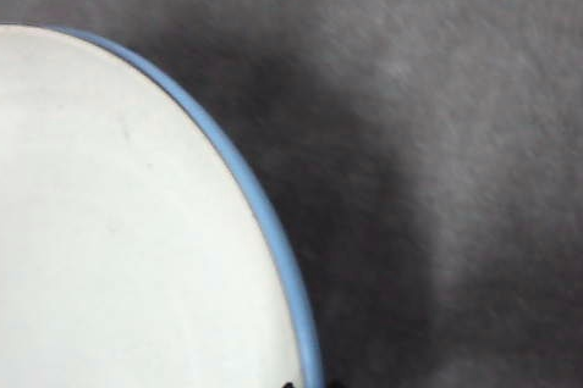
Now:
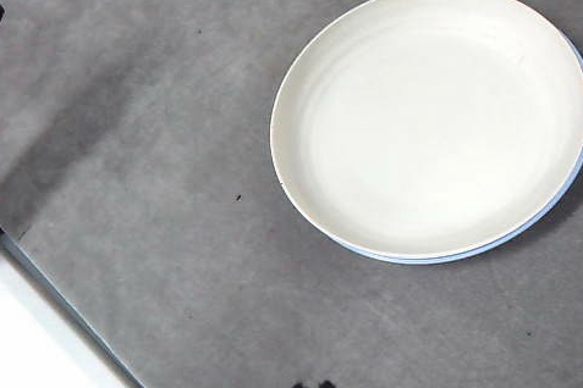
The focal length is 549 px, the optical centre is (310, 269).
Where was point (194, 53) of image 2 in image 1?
out of view
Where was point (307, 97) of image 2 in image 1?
out of view
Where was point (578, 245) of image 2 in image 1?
out of view
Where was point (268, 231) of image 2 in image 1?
out of view
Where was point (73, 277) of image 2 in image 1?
out of view
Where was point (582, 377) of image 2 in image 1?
out of view
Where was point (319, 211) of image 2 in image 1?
out of view
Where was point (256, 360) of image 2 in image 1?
out of view
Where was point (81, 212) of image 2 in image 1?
out of view
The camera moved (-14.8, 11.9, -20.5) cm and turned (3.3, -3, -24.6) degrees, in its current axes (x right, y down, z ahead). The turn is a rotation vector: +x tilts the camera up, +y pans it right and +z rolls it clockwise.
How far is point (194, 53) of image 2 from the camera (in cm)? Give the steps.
Match in image 1: out of view, so can't triangulate
Estimated depth ≈ 49.2 cm
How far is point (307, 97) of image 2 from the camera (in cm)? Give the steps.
Match in image 1: out of view, so can't triangulate
Estimated depth ≈ 41.1 cm
